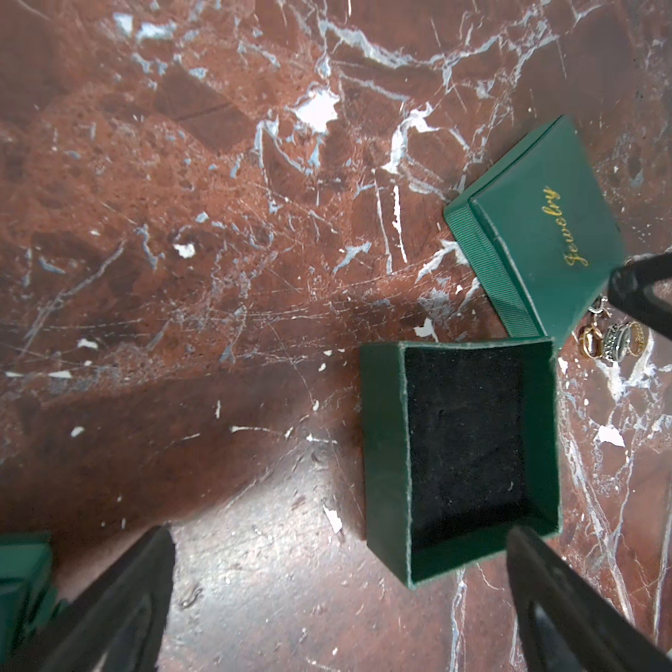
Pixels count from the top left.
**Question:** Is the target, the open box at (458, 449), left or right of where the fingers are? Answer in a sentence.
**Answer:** From the hand's current position, the open box at (458, 449) is to the right.

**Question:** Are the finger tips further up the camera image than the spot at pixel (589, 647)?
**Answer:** Yes.

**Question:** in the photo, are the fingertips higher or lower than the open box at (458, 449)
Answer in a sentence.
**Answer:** The fingertips are lower in the photo.

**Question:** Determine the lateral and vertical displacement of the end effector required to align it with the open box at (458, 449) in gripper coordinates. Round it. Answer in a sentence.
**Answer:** To center the open box at (458, 449) on the tool axis, the gripper moves 5 cm to the right and 3 cm down.

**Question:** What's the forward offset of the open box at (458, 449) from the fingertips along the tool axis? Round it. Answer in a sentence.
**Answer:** Ignoring sideways offset, the open box at (458, 449) is ahead of the fingertips along the approach axis by 6 cm.

